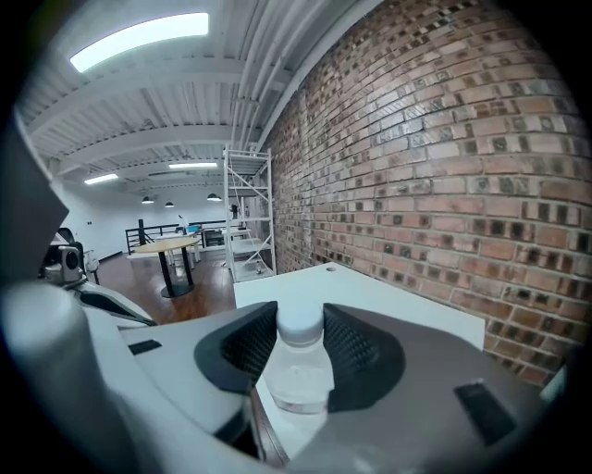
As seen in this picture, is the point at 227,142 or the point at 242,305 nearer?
the point at 242,305

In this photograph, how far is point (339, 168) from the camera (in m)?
0.75

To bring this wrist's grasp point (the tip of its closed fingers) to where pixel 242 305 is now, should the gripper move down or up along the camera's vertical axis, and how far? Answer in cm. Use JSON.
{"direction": "down", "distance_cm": 20.6}

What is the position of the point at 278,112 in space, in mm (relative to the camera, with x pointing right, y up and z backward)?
(-254, 1594, -1459)

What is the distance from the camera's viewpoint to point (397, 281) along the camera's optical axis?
50.8 cm

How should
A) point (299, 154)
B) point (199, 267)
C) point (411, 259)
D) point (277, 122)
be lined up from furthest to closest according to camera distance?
point (199, 267) > point (277, 122) > point (299, 154) > point (411, 259)

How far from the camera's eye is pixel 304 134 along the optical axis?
1018 mm

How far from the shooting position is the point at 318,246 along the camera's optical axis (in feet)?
3.36

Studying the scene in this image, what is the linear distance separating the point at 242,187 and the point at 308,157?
1036 millimetres

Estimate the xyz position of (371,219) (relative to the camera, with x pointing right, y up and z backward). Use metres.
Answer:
(0.344, 0.070, -0.611)

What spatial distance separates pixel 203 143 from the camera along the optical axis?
214.3cm

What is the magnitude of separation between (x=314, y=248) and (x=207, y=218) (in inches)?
186.25

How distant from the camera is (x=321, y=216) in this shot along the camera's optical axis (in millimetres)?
959

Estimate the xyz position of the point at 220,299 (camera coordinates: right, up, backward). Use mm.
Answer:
(-1037, -863, -1617)

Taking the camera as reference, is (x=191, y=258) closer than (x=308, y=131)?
No

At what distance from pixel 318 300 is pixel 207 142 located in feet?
10.62

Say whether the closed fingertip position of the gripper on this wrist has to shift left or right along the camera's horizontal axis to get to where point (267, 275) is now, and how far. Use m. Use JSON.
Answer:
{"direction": "left", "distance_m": 0.446}

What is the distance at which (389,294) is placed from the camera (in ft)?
1.53

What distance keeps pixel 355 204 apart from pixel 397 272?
0.39 m

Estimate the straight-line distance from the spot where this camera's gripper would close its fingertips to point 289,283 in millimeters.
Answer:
547

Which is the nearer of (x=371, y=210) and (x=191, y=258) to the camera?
(x=371, y=210)

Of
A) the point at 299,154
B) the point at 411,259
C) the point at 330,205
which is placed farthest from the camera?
the point at 299,154

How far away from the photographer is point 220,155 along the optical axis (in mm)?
3494

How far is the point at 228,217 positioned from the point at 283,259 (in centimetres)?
89.3

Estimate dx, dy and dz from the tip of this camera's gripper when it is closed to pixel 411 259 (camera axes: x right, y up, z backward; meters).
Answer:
(0.449, -0.045, -0.347)

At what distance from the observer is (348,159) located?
68.2cm

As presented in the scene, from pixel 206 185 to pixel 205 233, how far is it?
5.625ft
